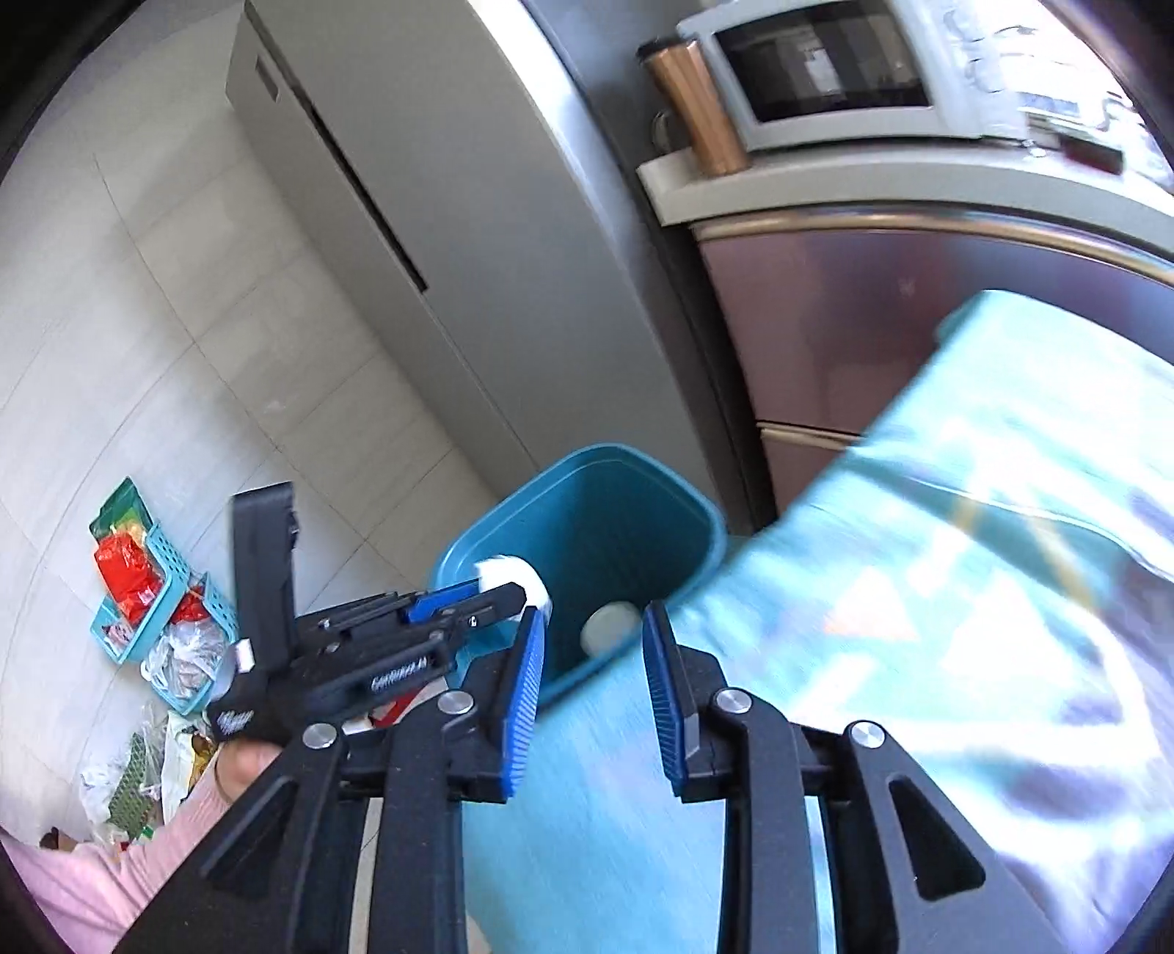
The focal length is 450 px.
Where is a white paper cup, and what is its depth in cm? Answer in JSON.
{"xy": [610, 628], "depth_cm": 38.7}
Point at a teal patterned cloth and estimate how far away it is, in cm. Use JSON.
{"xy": [954, 558], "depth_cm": 12.5}
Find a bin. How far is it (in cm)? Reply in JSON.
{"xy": [610, 507], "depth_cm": 39.6}
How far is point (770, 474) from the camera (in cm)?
74.3
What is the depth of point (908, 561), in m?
0.14
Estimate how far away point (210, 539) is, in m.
0.91
